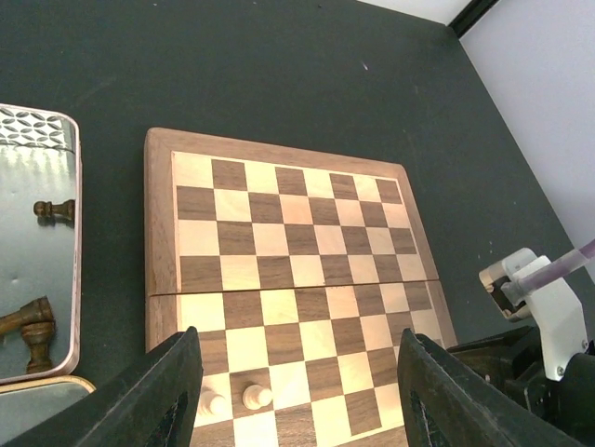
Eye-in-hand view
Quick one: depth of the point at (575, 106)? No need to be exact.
62 cm.
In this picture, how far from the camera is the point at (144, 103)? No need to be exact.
34 cm.
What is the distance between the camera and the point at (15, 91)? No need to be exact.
29 cm.
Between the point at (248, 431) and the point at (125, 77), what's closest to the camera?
The point at (248, 431).
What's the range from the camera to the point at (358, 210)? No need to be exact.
38 cm.
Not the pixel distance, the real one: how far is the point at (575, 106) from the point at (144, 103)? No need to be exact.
69 cm.
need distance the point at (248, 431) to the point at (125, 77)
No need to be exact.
32 cm.
